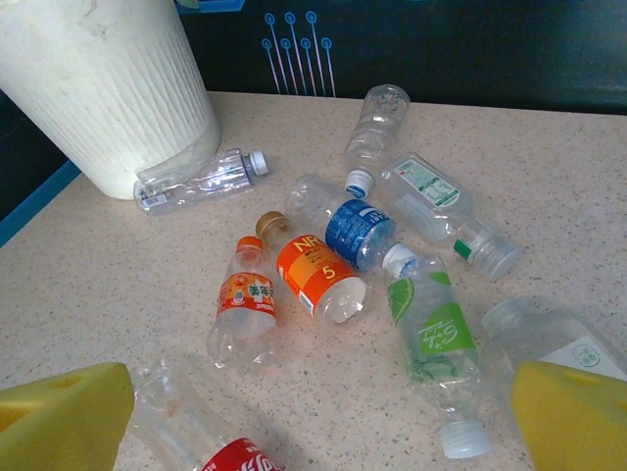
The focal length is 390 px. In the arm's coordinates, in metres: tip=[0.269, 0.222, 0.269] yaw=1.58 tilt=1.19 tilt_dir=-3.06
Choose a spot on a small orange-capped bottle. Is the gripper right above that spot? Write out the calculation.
Small orange-capped bottle: pixel (247, 304)
Where the gripper would land: below the image
Gap right in the image ≈ -0.105 m
Gap up in the image ≈ 0.155 m
Image right, in the arm's axes = (cos(yaw), sin(yaw)) = (cos(1.58), sin(1.58)) = (-0.009, 1.000)
Image up, in the arm's axes = (-sin(yaw), cos(yaw)) = (-1.000, -0.009)
Move = gap right × image right + gap up × image up = -0.105 × (-0.009, 1.000) + 0.155 × (-1.000, -0.009) = (-0.154, -0.106) m
Goal = tip + move = (0.269, 0.222) + (-0.154, -0.106) = (0.115, 0.116) m
Length of the move = √((-0.154)² + (-0.106)²) = 0.187 m
Lined up (within 0.02 m)? 0.187 ≥ 0.02, so no
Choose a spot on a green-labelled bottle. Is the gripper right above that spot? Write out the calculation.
Green-labelled bottle: pixel (431, 343)
Where the gripper would land: below the image
Gap right in the image ≈ 0.050 m
Gap up in the image ≈ 0.100 m
Image right, in the arm's axes = (cos(yaw), sin(yaw)) = (cos(1.58), sin(1.58)) = (-0.009, 1.000)
Image up, in the arm's axes = (-sin(yaw), cos(yaw)) = (-1.000, -0.009)
Move = gap right × image right + gap up × image up = 0.050 × (-0.009, 1.000) + 0.100 × (-1.000, -0.009) = (-0.100, 0.049) m
Goal = tip + move = (0.269, 0.222) + (-0.100, 0.049) = (0.169, 0.271) m
Length of the move = √((-0.100)² + 0.049²) = 0.111 m
Lined up (within 0.02 m)? 0.111 ≥ 0.02, so no
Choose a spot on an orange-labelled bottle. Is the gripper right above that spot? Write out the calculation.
Orange-labelled bottle: pixel (318, 280)
Where the gripper would land: below the image
Gap right in the image ≈ -0.036 m
Gap up in the image ≈ 0.167 m
Image right, in the arm's axes = (cos(yaw), sin(yaw)) = (cos(1.58), sin(1.58)) = (-0.009, 1.000)
Image up, in the arm's axes = (-sin(yaw), cos(yaw)) = (-1.000, -0.009)
Move = gap right × image right + gap up × image up = -0.036 × (-0.009, 1.000) + 0.167 × (-1.000, -0.009) = (-0.167, -0.038) m
Goal = tip + move = (0.269, 0.222) + (-0.167, -0.038) = (0.102, 0.184) m
Length of the move = √((-0.167)² + (-0.038)²) = 0.171 m
Lined up (within 0.02 m)? 0.171 ≥ 0.02, so no
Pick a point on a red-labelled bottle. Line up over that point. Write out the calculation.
Red-labelled bottle: pixel (211, 442)
Where the gripper would land: below the image
Gap right in the image ≈ -0.143 m
Gap up in the image ≈ 0.052 m
Image right, in the arm's axes = (cos(yaw), sin(yaw)) = (cos(1.58), sin(1.58)) = (-0.009, 1.000)
Image up, in the arm's axes = (-sin(yaw), cos(yaw)) = (-1.000, -0.009)
Move = gap right × image right + gap up × image up = -0.143 × (-0.009, 1.000) + 0.052 × (-1.000, -0.009) = (-0.051, -0.143) m
Goal = tip + move = (0.269, 0.222) + (-0.051, -0.143) = (0.218, 0.079) m
Length of the move = √((-0.051)² + (-0.143)²) = 0.152 m
Already lined up (within 0.02 m)? 0.152 ≥ 0.02, so no
